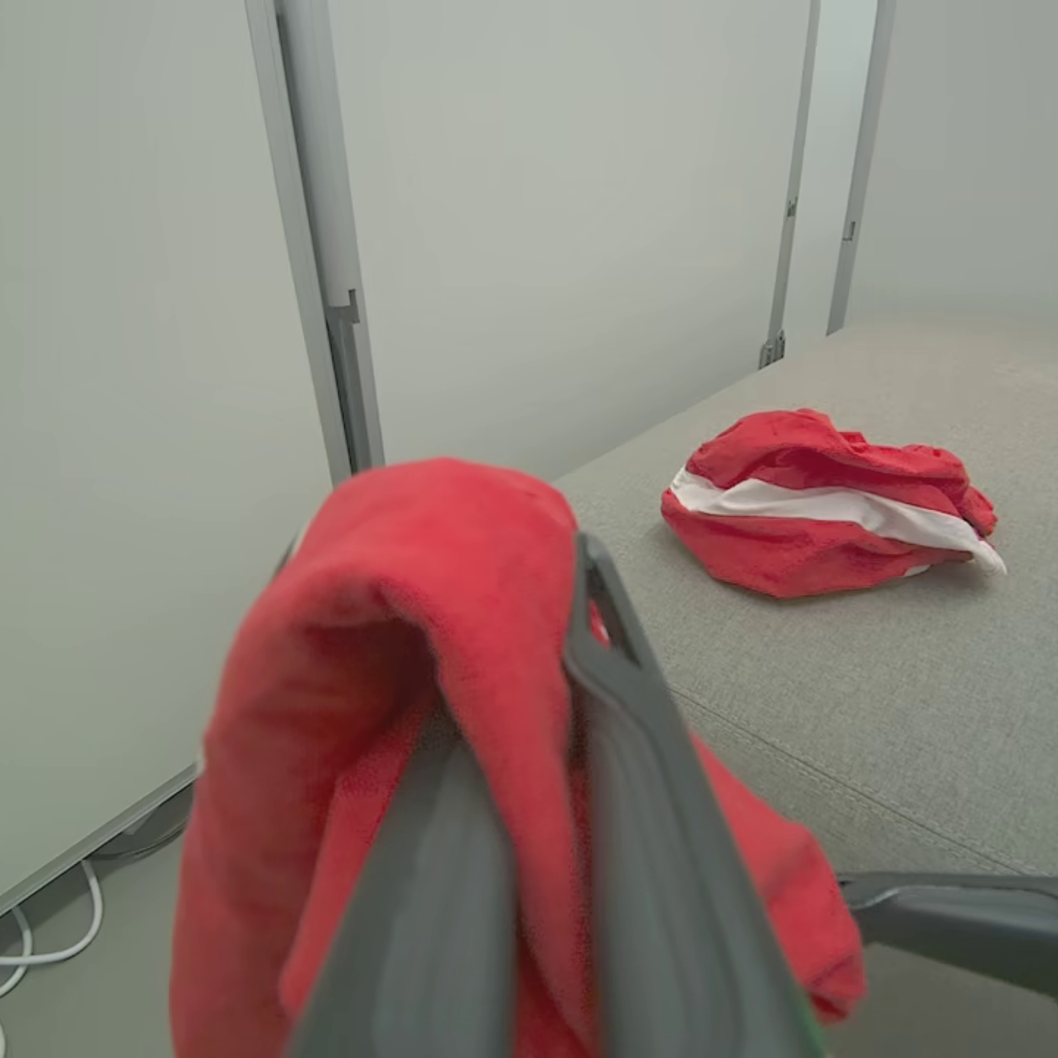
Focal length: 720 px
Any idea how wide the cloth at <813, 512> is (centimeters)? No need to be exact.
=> ~12 cm
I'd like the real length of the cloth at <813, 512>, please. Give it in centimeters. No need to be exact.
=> ~20 cm
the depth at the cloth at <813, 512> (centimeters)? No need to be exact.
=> ~46 cm
